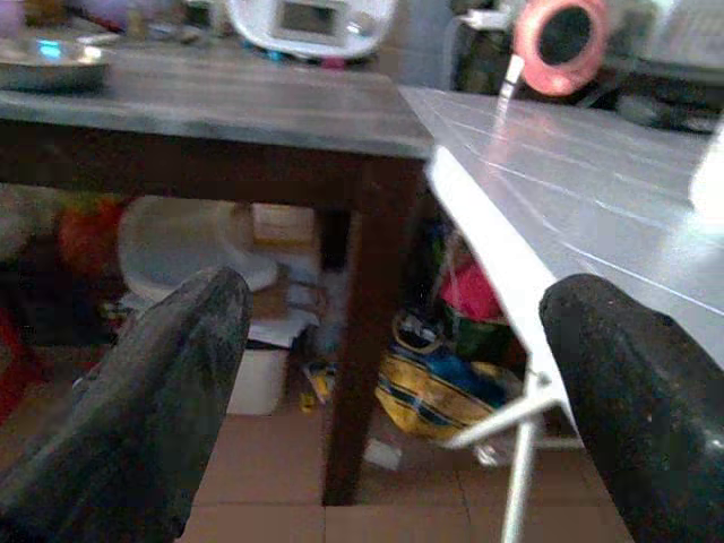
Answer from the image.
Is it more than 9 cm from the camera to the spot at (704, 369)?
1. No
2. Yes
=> 1
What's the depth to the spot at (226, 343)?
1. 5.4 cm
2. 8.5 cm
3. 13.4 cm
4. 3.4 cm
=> 2
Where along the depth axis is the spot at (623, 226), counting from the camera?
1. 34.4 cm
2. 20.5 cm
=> 1
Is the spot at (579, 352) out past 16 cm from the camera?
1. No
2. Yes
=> 1
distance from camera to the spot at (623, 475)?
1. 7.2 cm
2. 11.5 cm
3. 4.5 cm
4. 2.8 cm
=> 1
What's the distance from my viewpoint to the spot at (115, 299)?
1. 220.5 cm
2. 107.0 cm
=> 2
